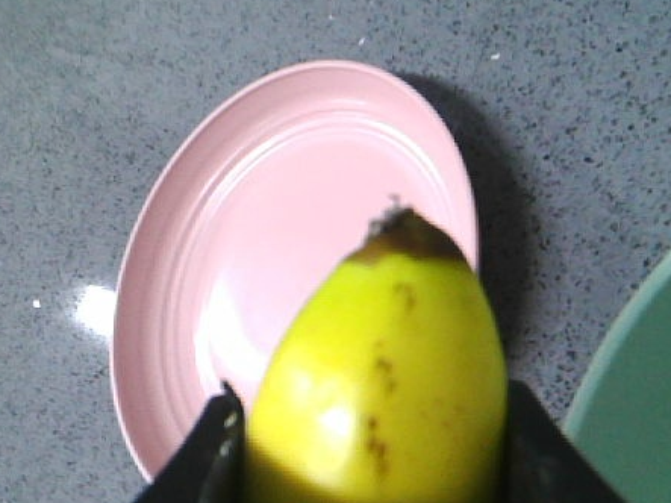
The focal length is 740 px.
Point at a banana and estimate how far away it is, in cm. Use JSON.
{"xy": [377, 418], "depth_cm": 8.5}
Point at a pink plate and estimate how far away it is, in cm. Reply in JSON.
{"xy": [276, 187], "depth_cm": 35.6}
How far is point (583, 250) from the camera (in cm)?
25.8
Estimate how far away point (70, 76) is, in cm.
52.6
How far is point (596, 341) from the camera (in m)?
0.246
